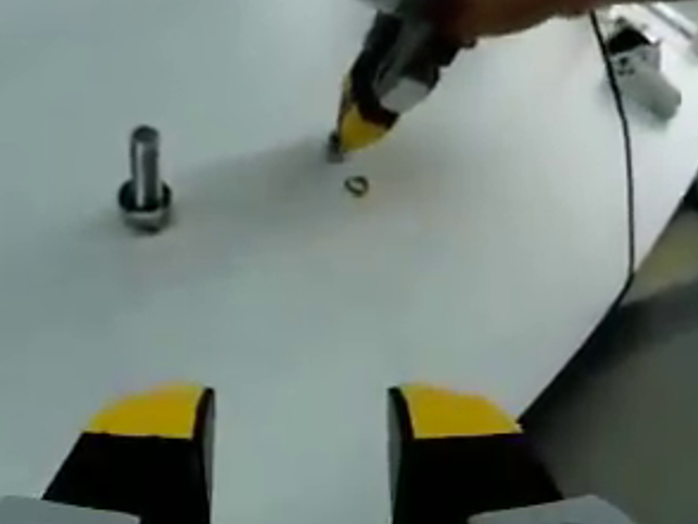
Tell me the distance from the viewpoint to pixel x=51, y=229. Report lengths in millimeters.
roughly 279 millimeters
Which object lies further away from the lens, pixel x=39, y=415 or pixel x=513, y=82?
pixel x=513, y=82
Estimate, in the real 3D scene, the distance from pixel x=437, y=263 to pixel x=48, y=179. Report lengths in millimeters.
roughly 278 millimeters
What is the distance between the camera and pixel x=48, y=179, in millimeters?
roughly 302 millimeters
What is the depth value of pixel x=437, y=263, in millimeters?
roughly 351 millimeters
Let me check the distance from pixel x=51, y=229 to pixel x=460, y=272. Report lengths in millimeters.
roughly 276 millimeters
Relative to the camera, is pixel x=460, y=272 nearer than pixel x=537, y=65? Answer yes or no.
yes
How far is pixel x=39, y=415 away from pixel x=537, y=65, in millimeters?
roughly 685 millimeters
